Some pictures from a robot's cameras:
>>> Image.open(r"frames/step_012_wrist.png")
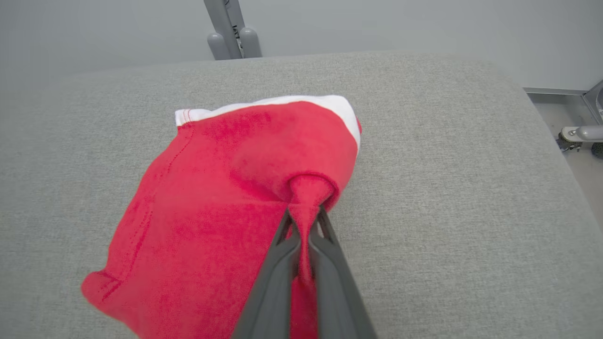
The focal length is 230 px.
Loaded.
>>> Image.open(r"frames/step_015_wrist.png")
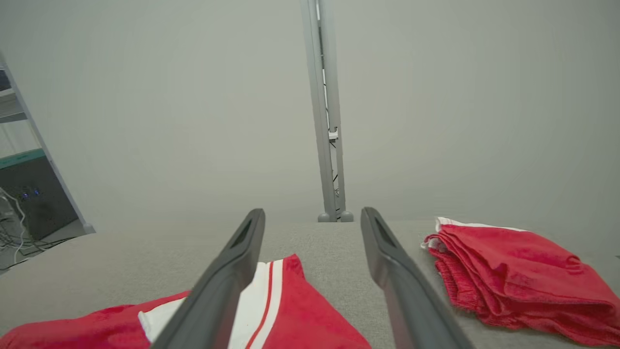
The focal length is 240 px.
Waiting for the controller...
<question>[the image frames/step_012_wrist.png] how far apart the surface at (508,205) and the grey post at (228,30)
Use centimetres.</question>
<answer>58.6 centimeters</answer>
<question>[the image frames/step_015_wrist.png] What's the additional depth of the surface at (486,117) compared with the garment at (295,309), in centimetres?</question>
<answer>35.0 centimeters</answer>
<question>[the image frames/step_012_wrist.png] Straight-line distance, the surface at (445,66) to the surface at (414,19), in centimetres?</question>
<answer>30.9 centimeters</answer>
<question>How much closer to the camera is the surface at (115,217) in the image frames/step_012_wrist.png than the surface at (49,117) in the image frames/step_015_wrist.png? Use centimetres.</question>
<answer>57.9 centimeters</answer>
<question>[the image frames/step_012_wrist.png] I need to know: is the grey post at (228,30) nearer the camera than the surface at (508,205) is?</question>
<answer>nope</answer>
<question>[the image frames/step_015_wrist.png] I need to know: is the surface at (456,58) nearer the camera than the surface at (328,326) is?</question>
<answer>nope</answer>
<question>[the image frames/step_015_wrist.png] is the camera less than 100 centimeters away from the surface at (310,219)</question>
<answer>yep</answer>
